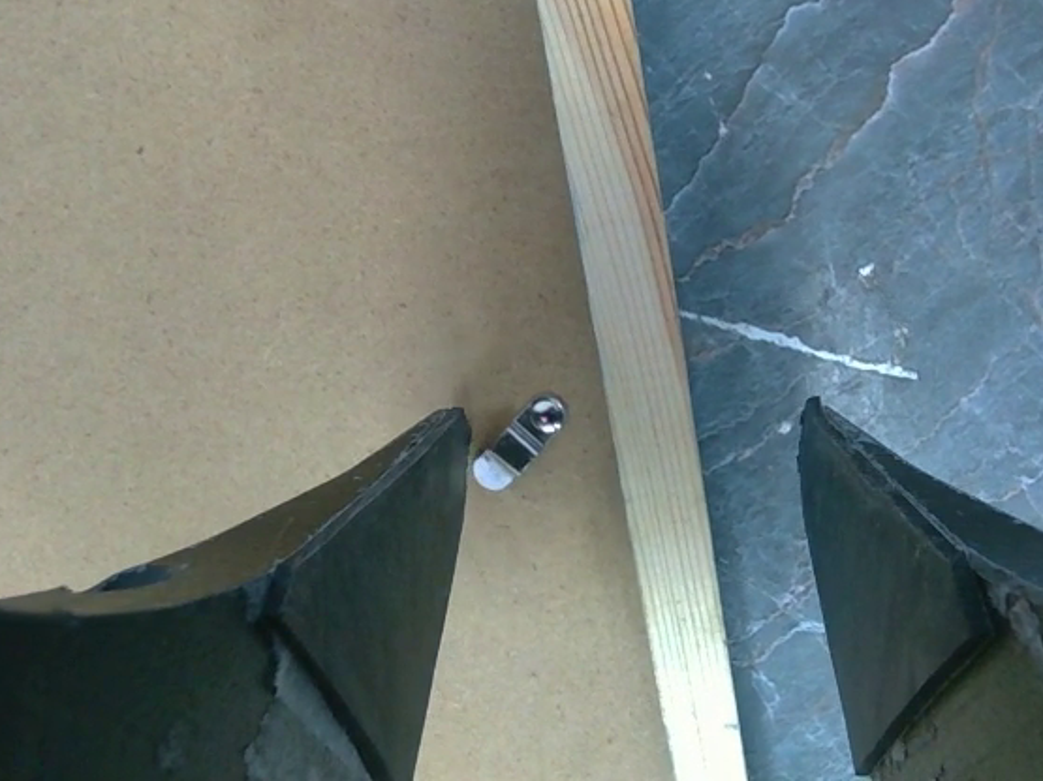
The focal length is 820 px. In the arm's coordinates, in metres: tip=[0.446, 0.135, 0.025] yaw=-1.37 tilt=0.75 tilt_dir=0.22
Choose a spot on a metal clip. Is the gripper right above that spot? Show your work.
Metal clip: at (508, 457)
Spot straight below the gripper: (632, 417)
Error right in the image ≈ -0.024 m
Error up in the image ≈ -0.009 m
Image right, in the arm's axes = (cos(yaw), sin(yaw)) = (cos(-1.37), sin(-1.37)) = (0.199, -0.980)
Image up, in the arm's axes = (-sin(yaw), cos(yaw)) = (0.980, 0.199)
Move = error right * image right + error up * image up = -0.024 * (0.199, -0.980) + (-0.009) * (0.980, 0.199) = (-0.014, 0.022) m
Goal = tip + move = (0.446, 0.135) + (-0.014, 0.022) = (0.432, 0.157) m
Length of the move = sqrt((-0.014)^2 + 0.022^2) = 0.026 m
Lined up (within 0.02 m)? 0.026 >= 0.02, so no
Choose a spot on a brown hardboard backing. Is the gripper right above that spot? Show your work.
Brown hardboard backing: at (215, 250)
Spot straight below the gripper: (632, 417)
Error right in the image ≈ -0.081 m
Error up in the image ≈ 0.031 m
Image right, in the arm's axes = (cos(yaw), sin(yaw)) = (cos(-1.37), sin(-1.37)) = (0.199, -0.980)
Image up, in the arm's axes = (-sin(yaw), cos(yaw)) = (0.980, 0.199)
Move = error right * image right + error up * image up = -0.081 * (0.199, -0.980) + 0.031 * (0.980, 0.199) = (0.014, 0.086) m
Goal = tip + move = (0.446, 0.135) + (0.014, 0.086) = (0.460, 0.221) m
Length of the move = sqrt(0.014^2 + 0.086^2) = 0.087 m
Lined up (within 0.02 m)? 0.087 >= 0.02, so no
